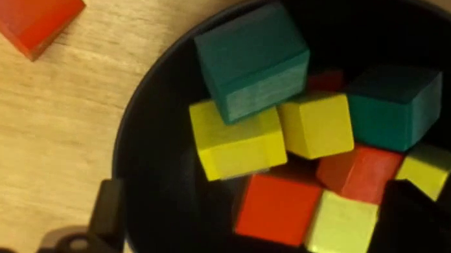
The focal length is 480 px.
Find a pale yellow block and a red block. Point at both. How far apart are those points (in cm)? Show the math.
Pale yellow block: at (338, 239), depth ~ 23.8 cm
Red block: at (355, 173), depth ~ 22.5 cm
Offset across the image ~ 3.4 cm
Depth offset = 23.8 - 22.5 = 1.3 cm
Total distance = sqrt(offset across the image**2 + depth offset**2) = sqrt(3.4**2 + 1.3**2) = 3.6 cm
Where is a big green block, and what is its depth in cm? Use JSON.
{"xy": [254, 53], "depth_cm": 19.0}
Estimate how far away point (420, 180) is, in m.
0.212
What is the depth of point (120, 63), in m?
0.258
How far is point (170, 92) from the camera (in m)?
0.222
